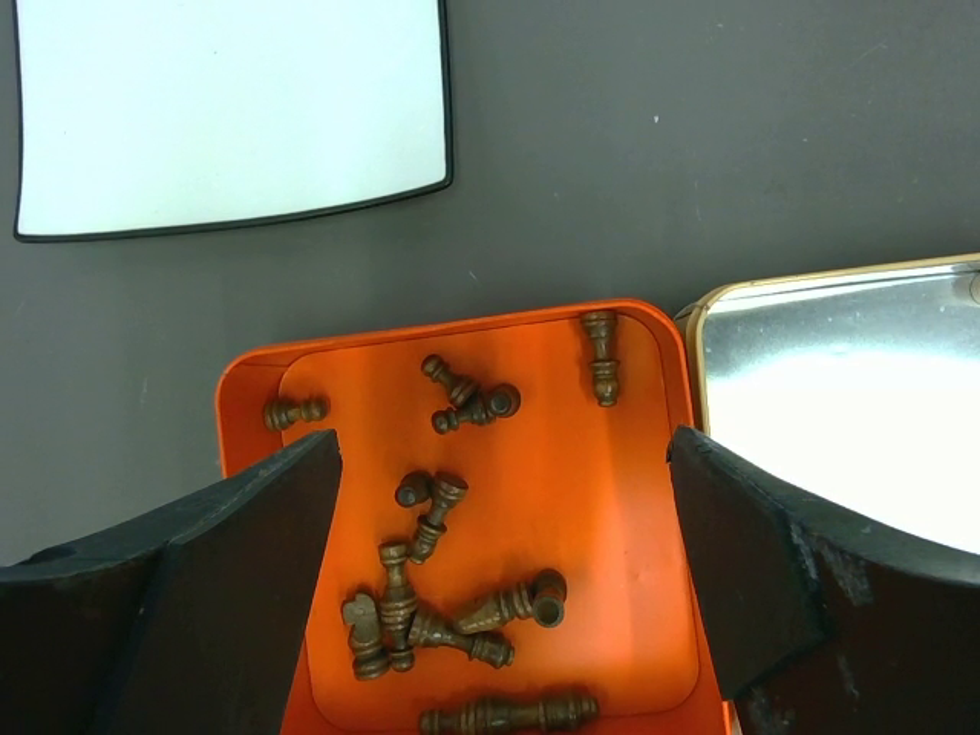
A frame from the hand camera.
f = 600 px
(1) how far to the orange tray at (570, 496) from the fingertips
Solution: 136 mm.
